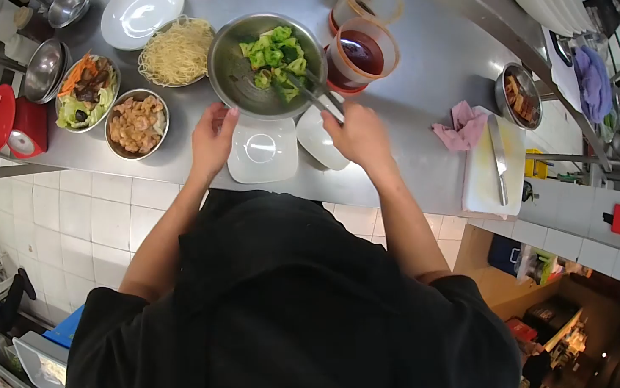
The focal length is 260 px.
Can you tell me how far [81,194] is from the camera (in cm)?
116.1

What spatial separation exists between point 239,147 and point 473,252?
2.356 m

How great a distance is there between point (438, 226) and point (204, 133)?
1846 mm

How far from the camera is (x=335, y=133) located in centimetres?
40.5

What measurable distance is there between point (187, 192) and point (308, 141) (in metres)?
0.280

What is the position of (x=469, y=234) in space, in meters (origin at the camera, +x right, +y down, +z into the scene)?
(1.409, 0.358, 1.951)

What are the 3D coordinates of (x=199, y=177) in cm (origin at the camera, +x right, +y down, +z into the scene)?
(-18.4, -2.7, 40.8)

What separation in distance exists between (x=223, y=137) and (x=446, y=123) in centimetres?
66.4

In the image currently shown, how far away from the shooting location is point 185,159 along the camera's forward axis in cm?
53.0

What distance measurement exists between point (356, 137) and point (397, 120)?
35.7 cm

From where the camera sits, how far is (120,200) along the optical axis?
4.074 ft

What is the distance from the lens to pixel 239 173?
0.534 meters

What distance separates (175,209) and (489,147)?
0.944 m

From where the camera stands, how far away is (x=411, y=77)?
658mm

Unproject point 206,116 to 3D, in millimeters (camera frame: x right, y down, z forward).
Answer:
(-183, -140, 427)

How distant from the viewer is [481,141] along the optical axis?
2.405ft

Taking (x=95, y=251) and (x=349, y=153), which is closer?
(x=349, y=153)

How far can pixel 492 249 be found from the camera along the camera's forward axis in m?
2.014

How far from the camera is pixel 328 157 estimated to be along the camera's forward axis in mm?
568
